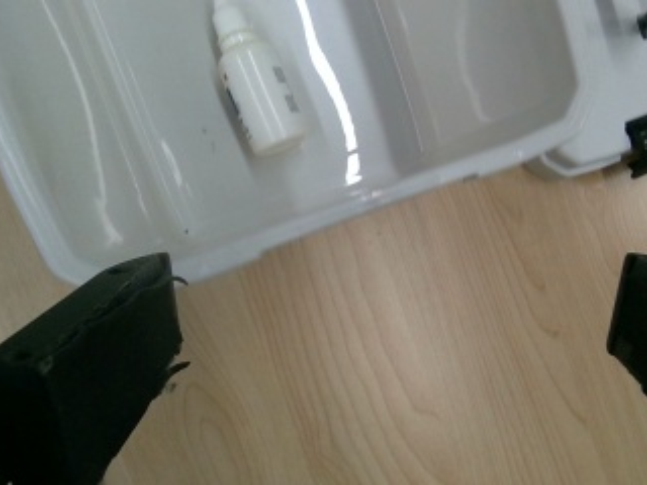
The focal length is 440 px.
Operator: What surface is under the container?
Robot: A light wood-grain surface.
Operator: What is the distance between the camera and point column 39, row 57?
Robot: ~223 mm
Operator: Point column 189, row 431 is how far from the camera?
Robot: ~250 mm
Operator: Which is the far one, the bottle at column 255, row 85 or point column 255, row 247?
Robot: the bottle at column 255, row 85
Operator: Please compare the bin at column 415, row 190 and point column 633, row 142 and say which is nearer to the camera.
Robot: the bin at column 415, row 190
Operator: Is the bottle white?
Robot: Yes, the bottle is white.
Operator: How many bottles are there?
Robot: One bottle.
